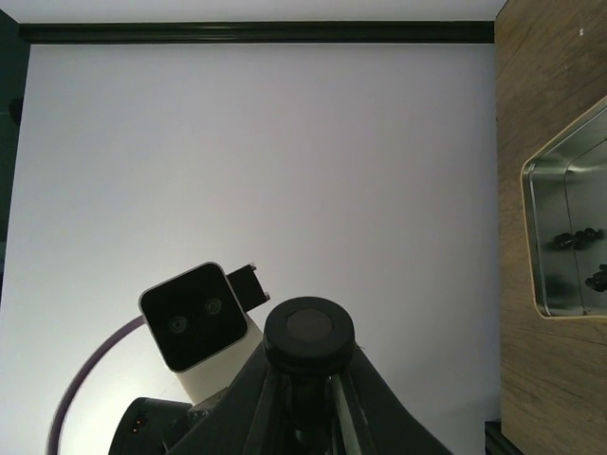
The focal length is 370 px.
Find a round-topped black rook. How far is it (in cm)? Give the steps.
Position in the image: (308, 332)
Endpoints: (264, 336), (354, 336)
Apparent size = 354 - 264 = 90 px
Real size ≈ 1.8 cm
Depth = focal length × real size / apparent size = 370 × 1.8 / 90 = 7.4 cm
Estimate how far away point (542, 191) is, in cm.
43.5
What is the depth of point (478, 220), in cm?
68.6
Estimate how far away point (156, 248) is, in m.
0.712
